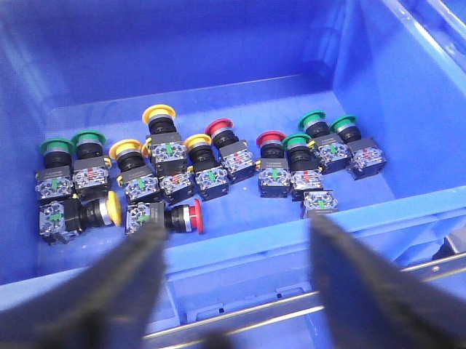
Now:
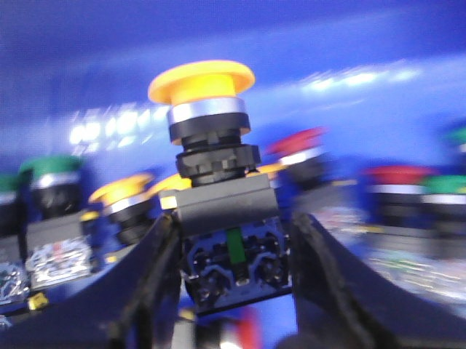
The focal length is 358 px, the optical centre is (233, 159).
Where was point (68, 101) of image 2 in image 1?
[95, 118]
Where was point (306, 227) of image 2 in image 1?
on the gripper
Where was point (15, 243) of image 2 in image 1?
[67, 168]
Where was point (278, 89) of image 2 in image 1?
[210, 111]
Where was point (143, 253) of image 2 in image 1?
on the gripper
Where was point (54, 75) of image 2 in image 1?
[88, 107]
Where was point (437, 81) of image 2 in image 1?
[294, 106]
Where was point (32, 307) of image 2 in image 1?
[73, 199]
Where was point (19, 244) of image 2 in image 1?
[69, 169]
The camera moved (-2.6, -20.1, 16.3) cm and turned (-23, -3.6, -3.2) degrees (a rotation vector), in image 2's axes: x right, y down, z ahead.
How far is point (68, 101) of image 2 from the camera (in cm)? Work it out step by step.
Same point in image 1: (95, 118)
Lens distortion: small
Without the rotation = (95, 118) rotated by (23, 3.6, 3.2) degrees = (110, -49)
Parallax in y = -49 - 101 = -150 px
Pixels from centre = -49 - 159 = -208 px
Depth = (focal length * move down - pixels from centre * move ahead) / parallax = (358 * (-20.1) - (-208) * 16.3) / (-150) = (-7195.8 - (-3390.4)) / (-150) = -3805.4 / (-150) = 25.4 cm
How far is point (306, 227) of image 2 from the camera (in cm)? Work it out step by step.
Same point in image 1: it moves with the camera, so can't triangulate
Depth ~ 10.1 cm
